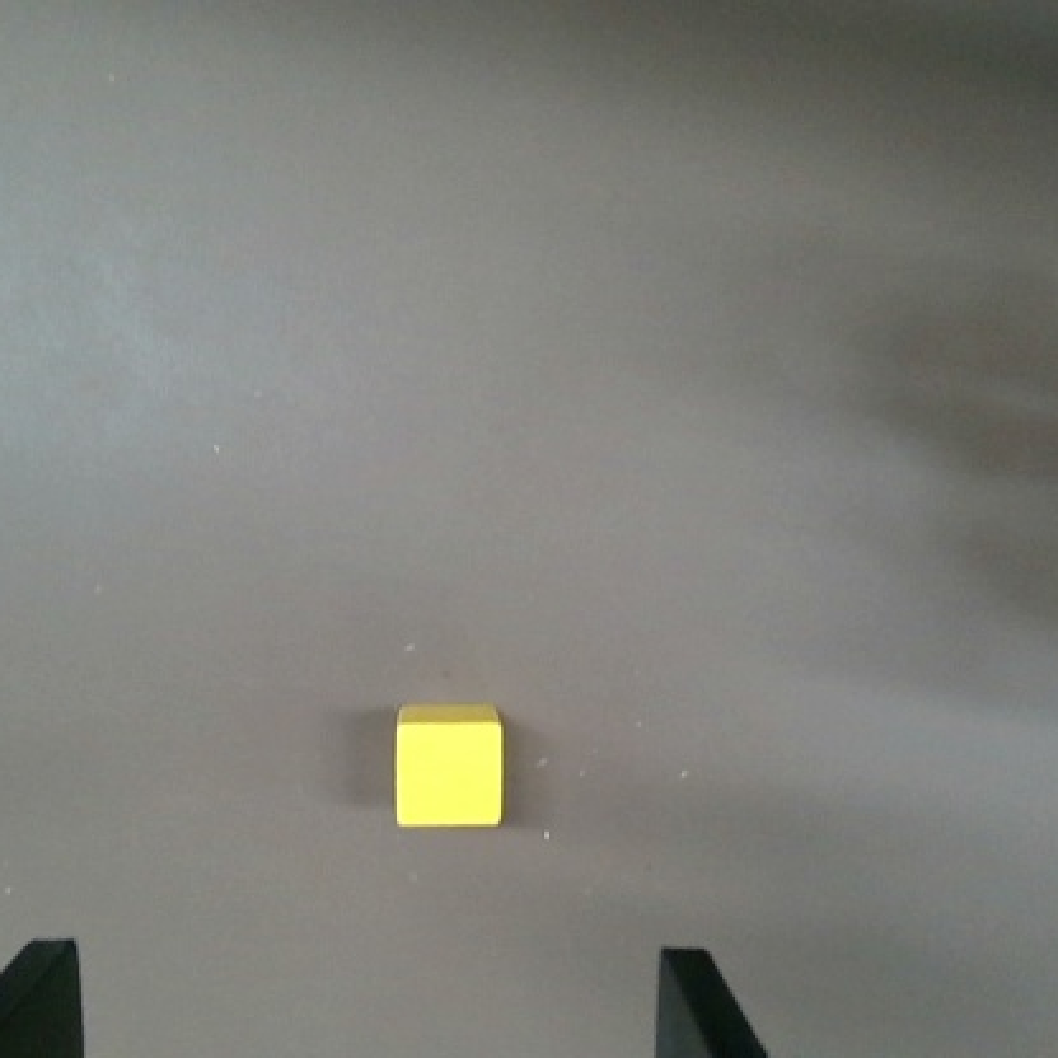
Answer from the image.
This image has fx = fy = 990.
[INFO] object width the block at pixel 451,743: 4.9 cm
